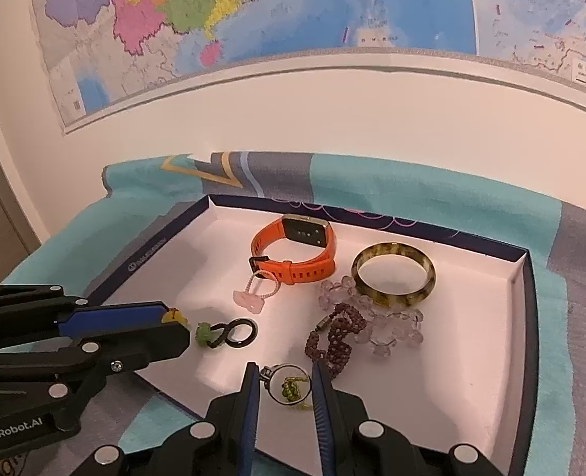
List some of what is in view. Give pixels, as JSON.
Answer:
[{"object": "silver ring", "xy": [288, 387]}]

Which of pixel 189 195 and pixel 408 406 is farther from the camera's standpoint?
pixel 189 195

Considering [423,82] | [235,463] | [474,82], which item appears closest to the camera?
[235,463]

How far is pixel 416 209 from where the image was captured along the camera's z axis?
0.285 m

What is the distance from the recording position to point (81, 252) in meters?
0.343

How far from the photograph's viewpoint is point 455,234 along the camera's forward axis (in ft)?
0.690

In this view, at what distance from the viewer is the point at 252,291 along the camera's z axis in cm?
23.0

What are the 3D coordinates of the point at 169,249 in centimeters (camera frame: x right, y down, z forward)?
(-11.6, 0.8, 27.9)

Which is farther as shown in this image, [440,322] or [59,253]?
[59,253]

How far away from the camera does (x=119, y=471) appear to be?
1.99 inches

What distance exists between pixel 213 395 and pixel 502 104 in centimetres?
31.7

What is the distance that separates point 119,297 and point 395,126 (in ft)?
0.955

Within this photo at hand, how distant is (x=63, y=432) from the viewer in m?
0.069

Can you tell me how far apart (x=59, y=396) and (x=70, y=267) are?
1.052 ft

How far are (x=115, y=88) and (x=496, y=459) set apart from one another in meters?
0.624

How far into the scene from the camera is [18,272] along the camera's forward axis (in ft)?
1.113

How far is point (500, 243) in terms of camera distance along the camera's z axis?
19.2cm

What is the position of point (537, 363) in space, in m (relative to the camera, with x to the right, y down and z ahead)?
(0.125, 0.056, 0.113)
